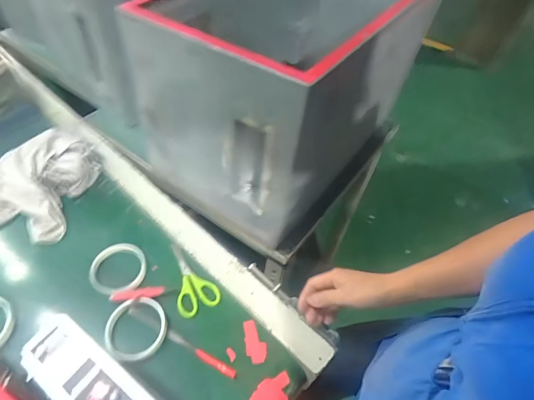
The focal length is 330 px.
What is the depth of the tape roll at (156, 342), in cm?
47.2
